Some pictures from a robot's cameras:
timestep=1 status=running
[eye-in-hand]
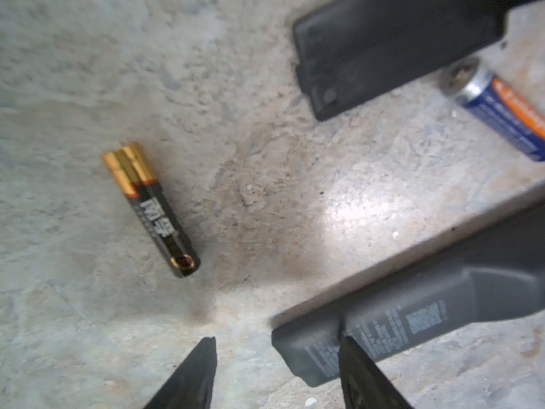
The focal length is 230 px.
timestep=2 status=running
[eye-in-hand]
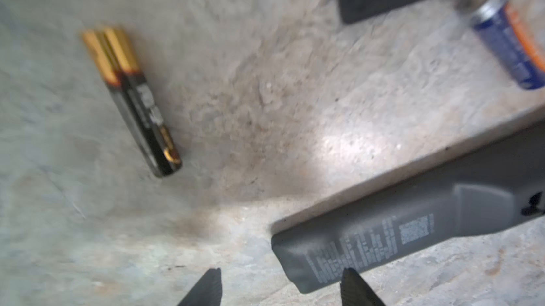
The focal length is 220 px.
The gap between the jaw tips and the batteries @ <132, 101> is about 8.3cm.
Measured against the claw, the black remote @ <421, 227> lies right.
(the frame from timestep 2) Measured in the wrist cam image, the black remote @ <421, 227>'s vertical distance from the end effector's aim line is 1.4cm up.
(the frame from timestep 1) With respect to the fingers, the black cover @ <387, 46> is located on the right.
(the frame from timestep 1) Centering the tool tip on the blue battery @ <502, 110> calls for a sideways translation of 6.3cm to the right.
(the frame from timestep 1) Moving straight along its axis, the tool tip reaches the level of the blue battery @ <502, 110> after 0.6cm.
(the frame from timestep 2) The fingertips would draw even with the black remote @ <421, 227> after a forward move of 1.4cm.
